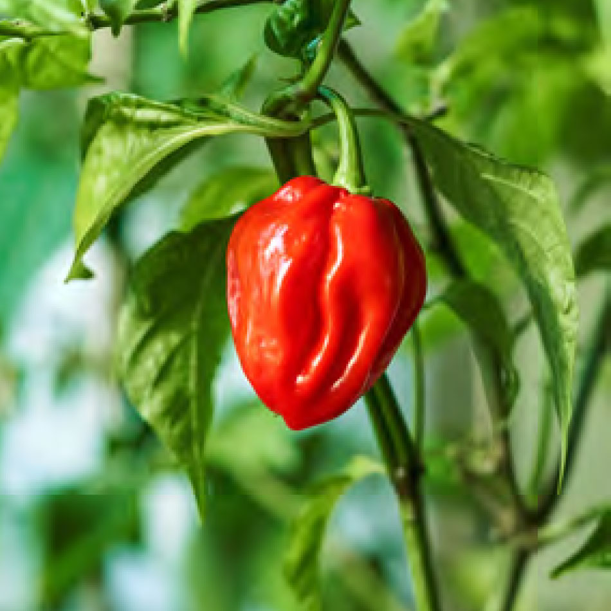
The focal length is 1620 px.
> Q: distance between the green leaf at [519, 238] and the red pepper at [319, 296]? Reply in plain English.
Straight line: 0.041 m.
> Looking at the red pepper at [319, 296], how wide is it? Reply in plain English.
Approximately 0.037 m.
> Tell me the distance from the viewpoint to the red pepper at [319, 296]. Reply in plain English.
Roughly 0.315 m from the viewpoint.
